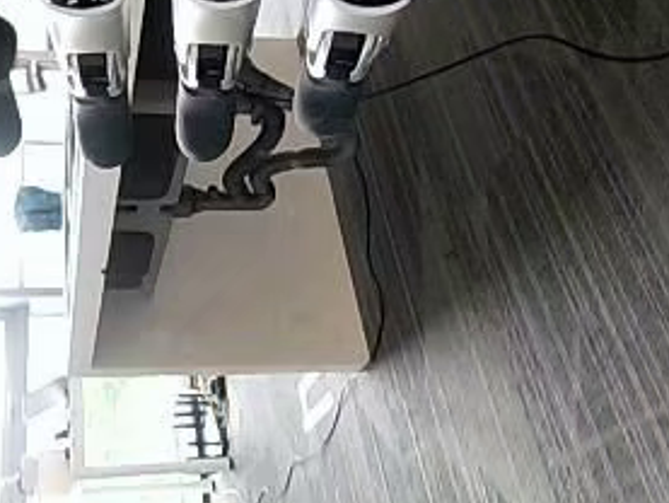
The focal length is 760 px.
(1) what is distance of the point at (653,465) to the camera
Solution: Approximately 108 centimeters.
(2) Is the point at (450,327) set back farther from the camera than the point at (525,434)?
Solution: Yep.
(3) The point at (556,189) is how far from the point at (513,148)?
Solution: Approximately 13 centimeters.
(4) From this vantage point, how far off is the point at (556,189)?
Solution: Approximately 125 centimeters.
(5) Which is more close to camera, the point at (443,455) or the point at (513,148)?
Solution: The point at (513,148).
